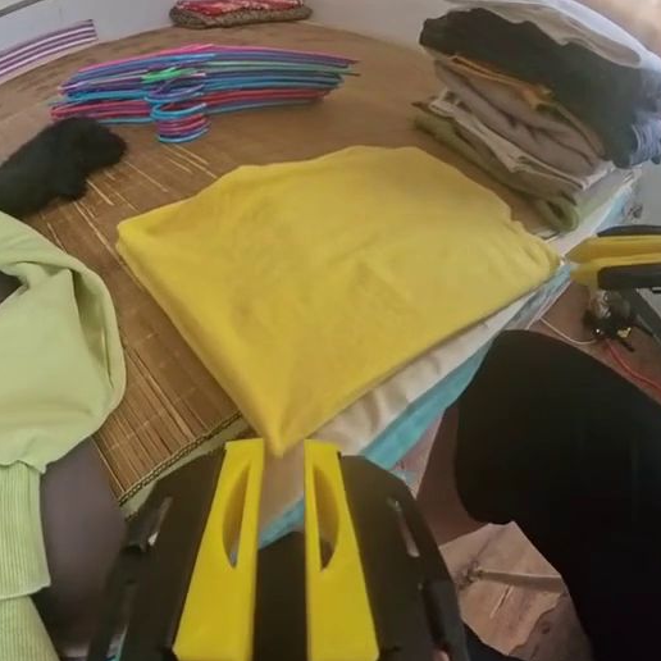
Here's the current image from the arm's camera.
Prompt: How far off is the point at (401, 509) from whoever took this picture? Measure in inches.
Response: Approximately 3.3 inches.

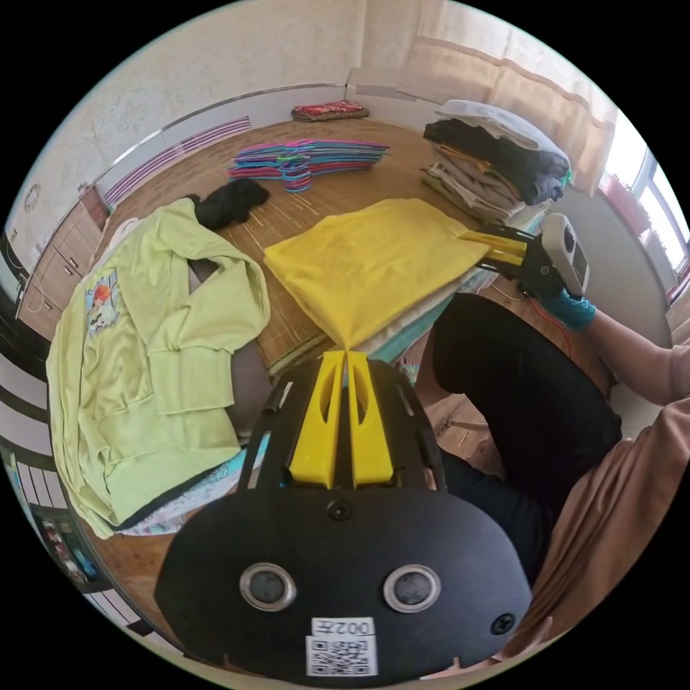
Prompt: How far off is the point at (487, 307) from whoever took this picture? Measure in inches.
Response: Approximately 11.5 inches.

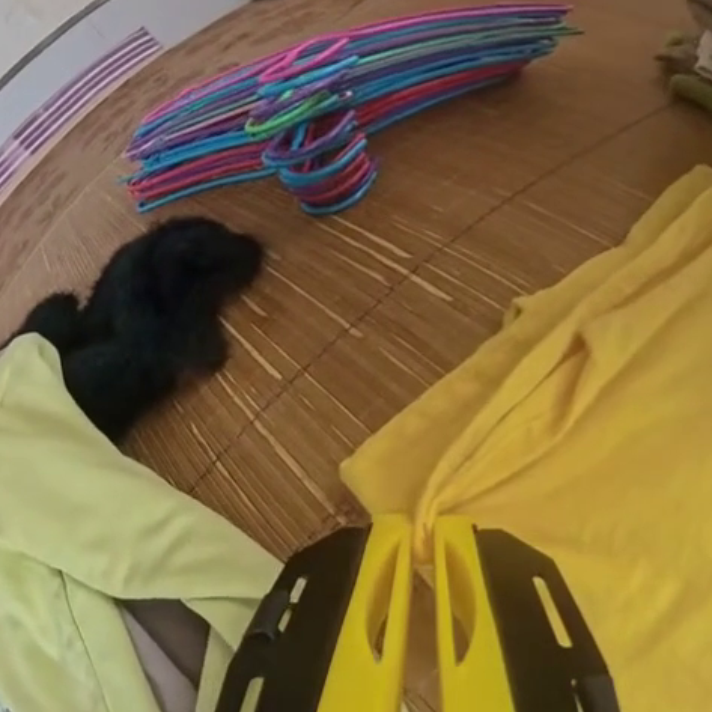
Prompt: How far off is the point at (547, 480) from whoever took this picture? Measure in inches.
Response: Approximately 7.2 inches.

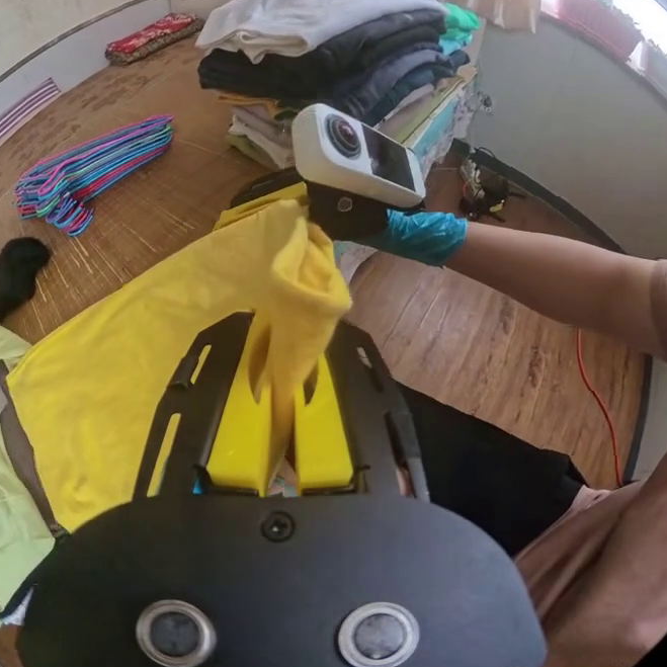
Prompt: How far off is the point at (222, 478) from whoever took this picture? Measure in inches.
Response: Approximately 2.4 inches.

